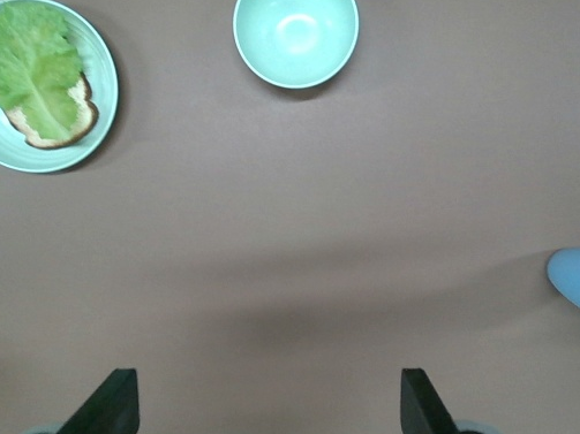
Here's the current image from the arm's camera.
Judge whether the point at (321, 343) lies more than 300 millimetres away from the camera.
A. Yes B. No
Answer: A
Does the gap between the lens and the point at (324, 266) exceed 770 millimetres?
A. Yes B. No
Answer: B
Where along the depth axis is the point at (295, 235), counting from the camera?
A. 561 millimetres B. 895 millimetres C. 1430 millimetres
Answer: A
Distance of the point at (78, 28) from the lens?
A. 2475 millimetres B. 5398 millimetres C. 1135 millimetres D. 520 millimetres
Answer: D
